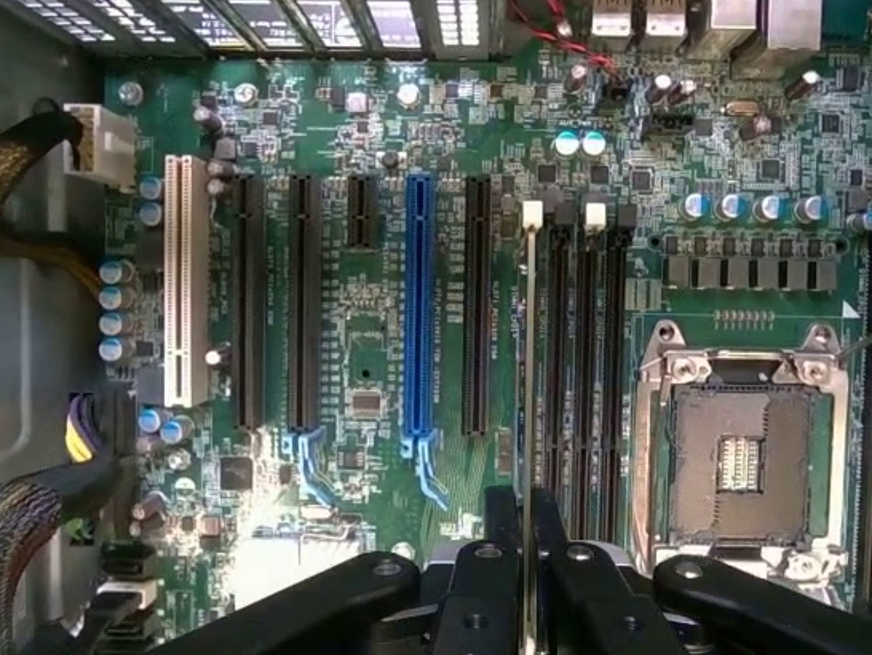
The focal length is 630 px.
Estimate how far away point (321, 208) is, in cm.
22.1
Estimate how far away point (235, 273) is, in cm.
21.7
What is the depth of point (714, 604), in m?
0.094
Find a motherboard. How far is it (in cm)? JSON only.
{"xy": [376, 342], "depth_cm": 22.7}
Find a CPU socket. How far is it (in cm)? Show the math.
Pixel: (740, 446)
Opposite edges: (634, 453), (846, 457)
Apparent span = √((846 − 634)² + (457 − 453)²) = 212 px
True span ≈ 7.7 cm
Depth = focal length × true span / apparent span = 630 × 7.7 / 212 = 22.9 cm
